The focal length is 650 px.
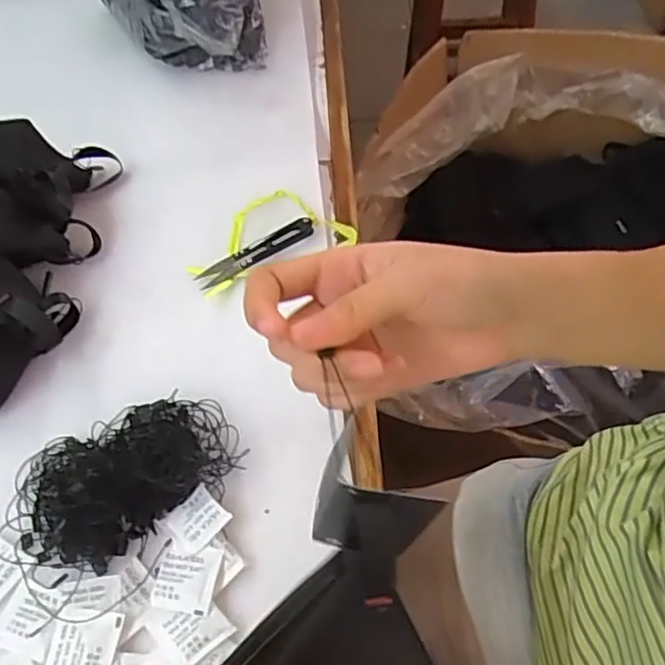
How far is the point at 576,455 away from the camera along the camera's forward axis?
0.48 m

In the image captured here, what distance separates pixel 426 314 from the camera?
28.0 cm

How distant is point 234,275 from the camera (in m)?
0.53

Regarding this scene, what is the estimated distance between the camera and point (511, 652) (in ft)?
1.38

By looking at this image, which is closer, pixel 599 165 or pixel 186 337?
pixel 186 337

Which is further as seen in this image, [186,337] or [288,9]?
[288,9]

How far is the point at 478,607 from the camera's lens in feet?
1.42

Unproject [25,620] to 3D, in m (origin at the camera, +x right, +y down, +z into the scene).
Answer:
(-0.187, 0.177, 0.382)

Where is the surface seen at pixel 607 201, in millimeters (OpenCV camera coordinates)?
(468, -217, 1142)

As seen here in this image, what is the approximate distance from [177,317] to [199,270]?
1.78 inches

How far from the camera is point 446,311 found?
28.5 cm

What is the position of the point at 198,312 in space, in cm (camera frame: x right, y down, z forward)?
(-11.2, -1.4, 55.4)

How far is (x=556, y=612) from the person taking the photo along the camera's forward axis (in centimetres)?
39.2

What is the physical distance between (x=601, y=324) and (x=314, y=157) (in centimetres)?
35.3

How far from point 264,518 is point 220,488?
0.04 meters

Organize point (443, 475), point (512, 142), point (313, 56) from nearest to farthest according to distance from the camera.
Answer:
point (443, 475), point (313, 56), point (512, 142)

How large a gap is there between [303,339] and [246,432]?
19.6 centimetres

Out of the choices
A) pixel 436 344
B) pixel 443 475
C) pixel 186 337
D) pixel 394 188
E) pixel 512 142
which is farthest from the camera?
pixel 512 142

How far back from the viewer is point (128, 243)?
1.834ft

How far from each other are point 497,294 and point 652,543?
0.565ft

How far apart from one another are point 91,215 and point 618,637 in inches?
19.43

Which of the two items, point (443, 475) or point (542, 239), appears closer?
point (443, 475)

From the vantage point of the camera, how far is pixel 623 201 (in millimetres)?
1140
